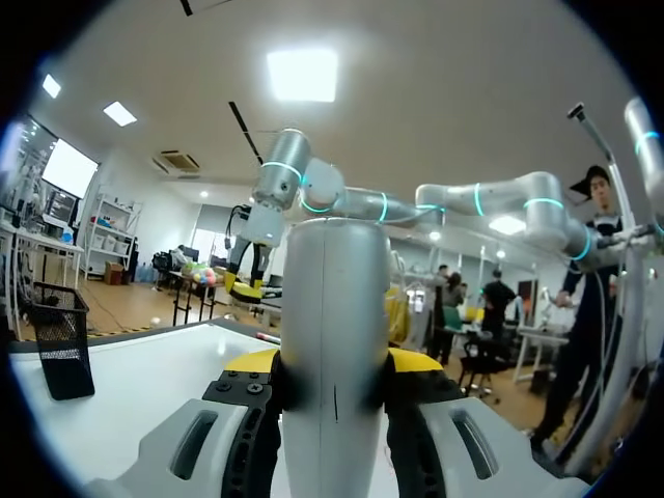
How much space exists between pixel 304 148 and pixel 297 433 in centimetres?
52.1

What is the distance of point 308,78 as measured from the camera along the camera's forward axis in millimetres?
1405

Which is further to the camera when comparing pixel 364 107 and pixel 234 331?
pixel 364 107

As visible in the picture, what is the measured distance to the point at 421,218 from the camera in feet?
2.120

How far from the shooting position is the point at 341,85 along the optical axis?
1.559 metres

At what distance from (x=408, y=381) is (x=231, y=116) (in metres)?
2.937

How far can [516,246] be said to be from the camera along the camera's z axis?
378.3cm

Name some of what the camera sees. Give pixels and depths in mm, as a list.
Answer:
- probe [335, 333]: 76 mm

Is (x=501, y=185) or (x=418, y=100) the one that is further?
(x=418, y=100)

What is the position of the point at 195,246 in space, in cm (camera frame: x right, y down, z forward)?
(-367.6, -27.8, 484.9)

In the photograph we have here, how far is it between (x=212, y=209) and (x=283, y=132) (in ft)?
18.418

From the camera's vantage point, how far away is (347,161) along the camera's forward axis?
286.0cm

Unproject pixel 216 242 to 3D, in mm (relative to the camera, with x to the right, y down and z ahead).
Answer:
(-3013, -370, 4882)

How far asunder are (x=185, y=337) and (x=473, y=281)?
16.338 feet

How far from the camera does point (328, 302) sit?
0.078 m

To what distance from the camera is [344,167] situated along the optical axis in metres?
3.028

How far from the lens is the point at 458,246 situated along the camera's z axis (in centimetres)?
442.8

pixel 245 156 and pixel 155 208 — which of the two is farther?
pixel 155 208
